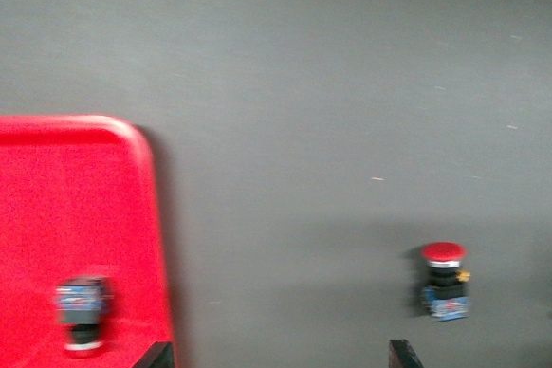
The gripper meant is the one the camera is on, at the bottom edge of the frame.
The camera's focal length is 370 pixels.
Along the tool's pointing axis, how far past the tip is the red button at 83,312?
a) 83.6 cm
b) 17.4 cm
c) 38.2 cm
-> b)
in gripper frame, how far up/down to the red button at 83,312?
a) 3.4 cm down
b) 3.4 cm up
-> a)
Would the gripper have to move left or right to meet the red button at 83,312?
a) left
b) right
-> a)
